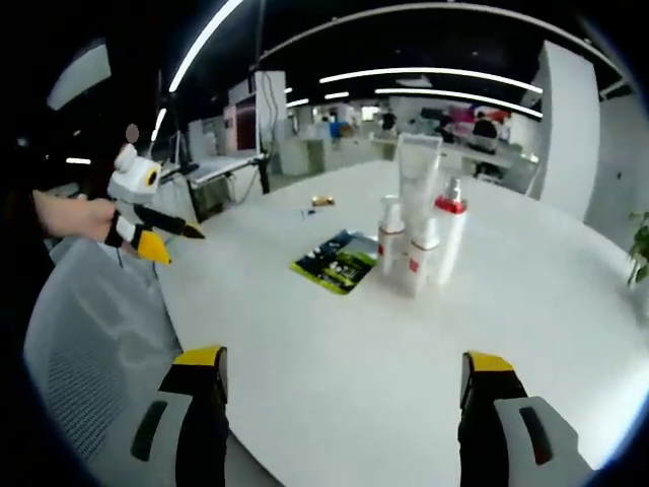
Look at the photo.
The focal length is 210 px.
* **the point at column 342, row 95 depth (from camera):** 3642 millimeters.
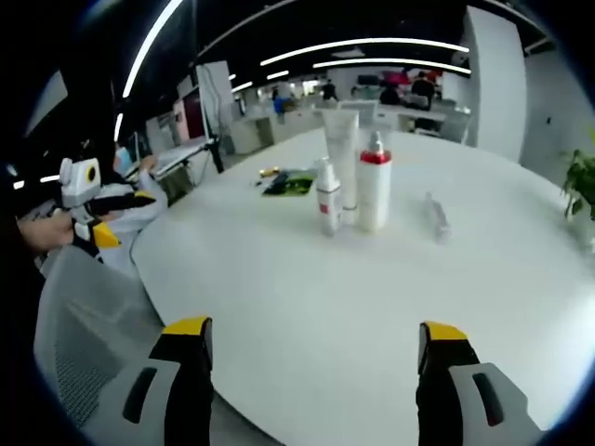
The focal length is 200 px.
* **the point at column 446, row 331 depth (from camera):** 77 millimeters.
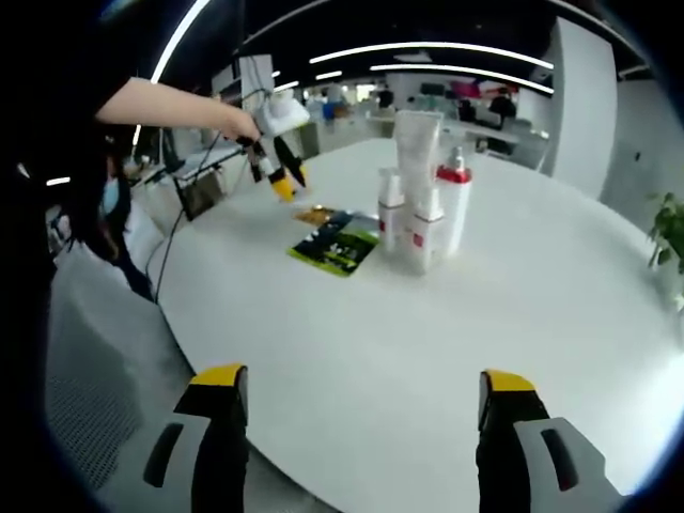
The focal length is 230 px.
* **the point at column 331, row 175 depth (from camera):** 606 millimeters.
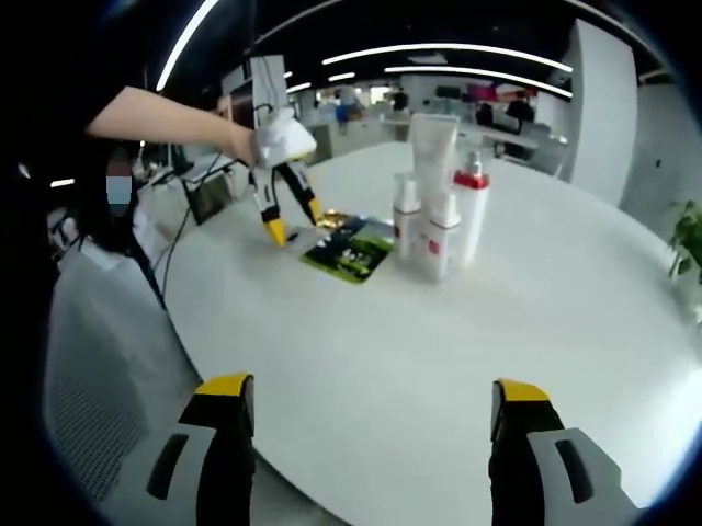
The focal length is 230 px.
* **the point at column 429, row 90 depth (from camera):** 2934 millimeters.
